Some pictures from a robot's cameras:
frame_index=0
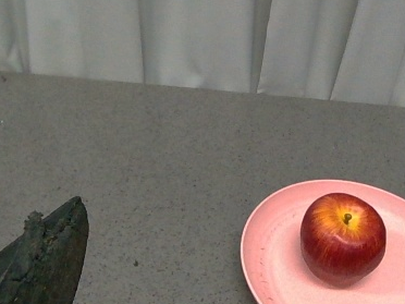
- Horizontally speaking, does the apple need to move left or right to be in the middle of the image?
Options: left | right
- left
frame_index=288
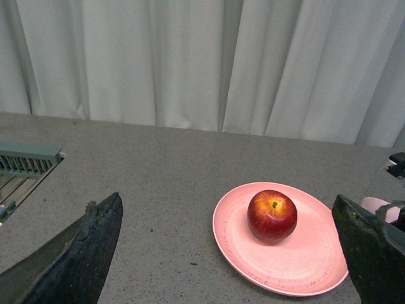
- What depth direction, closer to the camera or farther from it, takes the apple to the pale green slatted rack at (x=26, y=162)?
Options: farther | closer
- farther
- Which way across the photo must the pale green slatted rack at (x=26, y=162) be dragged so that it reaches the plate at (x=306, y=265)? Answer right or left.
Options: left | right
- right
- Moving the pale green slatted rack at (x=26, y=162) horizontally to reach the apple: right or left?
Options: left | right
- right
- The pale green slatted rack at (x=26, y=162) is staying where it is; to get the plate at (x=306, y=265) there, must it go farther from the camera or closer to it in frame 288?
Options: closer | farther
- farther
